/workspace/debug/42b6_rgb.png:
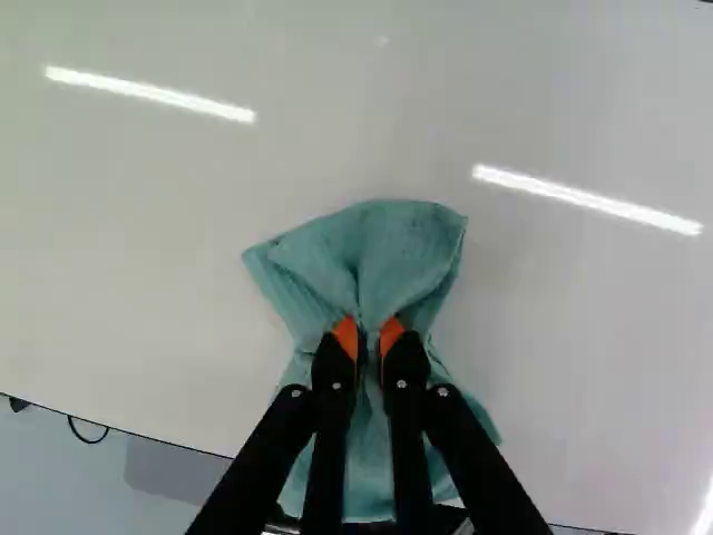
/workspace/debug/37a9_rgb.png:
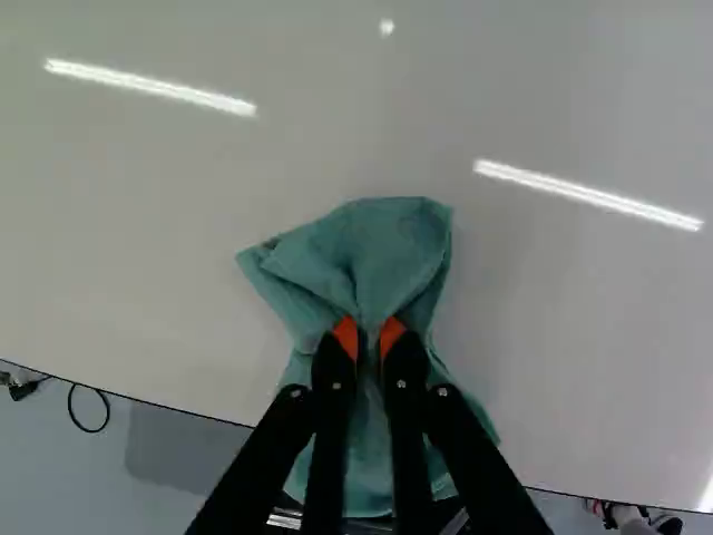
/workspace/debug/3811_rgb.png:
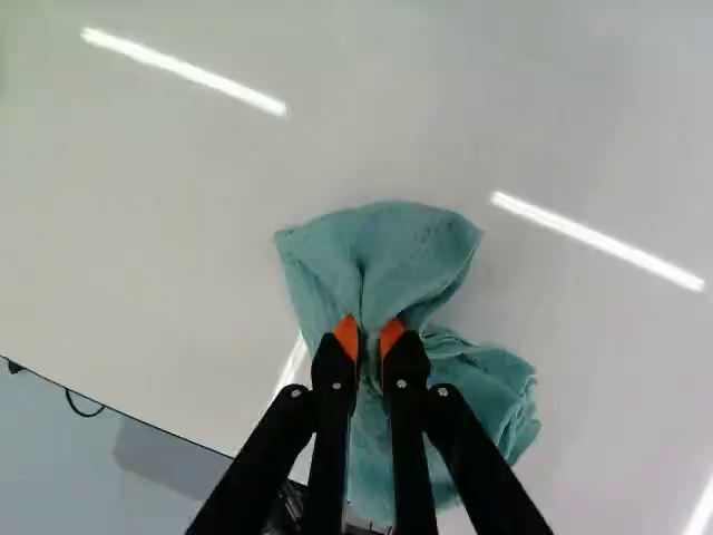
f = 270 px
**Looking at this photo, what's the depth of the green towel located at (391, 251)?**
It's about 0.158 m away.

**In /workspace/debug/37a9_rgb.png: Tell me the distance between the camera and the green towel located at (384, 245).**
0.162 m or so.

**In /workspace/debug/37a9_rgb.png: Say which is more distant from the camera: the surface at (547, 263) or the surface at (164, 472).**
The surface at (164, 472) is more distant.

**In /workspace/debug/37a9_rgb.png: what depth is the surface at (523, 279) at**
Estimated at 0.204 m.

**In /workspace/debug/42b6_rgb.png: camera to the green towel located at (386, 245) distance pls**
The camera is 0.165 m from the green towel located at (386, 245).

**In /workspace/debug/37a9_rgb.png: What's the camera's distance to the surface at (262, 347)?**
I'd estimate 0.210 m.

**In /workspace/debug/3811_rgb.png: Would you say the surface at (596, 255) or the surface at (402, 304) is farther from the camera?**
The more distant is the surface at (596, 255).

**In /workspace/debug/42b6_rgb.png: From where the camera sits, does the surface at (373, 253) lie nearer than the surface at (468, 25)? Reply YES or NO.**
YES

